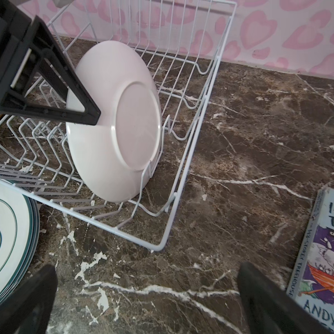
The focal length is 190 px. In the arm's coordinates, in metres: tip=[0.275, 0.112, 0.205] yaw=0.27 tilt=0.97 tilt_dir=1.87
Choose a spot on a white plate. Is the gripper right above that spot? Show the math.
White plate: pixel (111, 121)
Where the gripper would land: (150, 275)
Gap right in the picture ≈ -0.038 m
Gap up in the picture ≈ 0.141 m
Picture right, in the arm's axes = (cos(yaw), sin(yaw)) = (cos(0.27), sin(0.27)) = (0.964, 0.267)
Picture up, in the arm's axes = (-sin(yaw), cos(yaw)) = (-0.267, 0.964)
Move = gap right * picture right + gap up * picture up = -0.038 * (0.964, 0.267) + 0.141 * (-0.267, 0.964) = (-0.074, 0.126) m
Goal = tip + move = (0.275, 0.112) + (-0.074, 0.126) = (0.201, 0.238) m
Distance to move = sqrt((-0.074)^2 + 0.126^2) = 0.146 m
Lined up (within 0.02 m)? 0.146 >= 0.02, so no
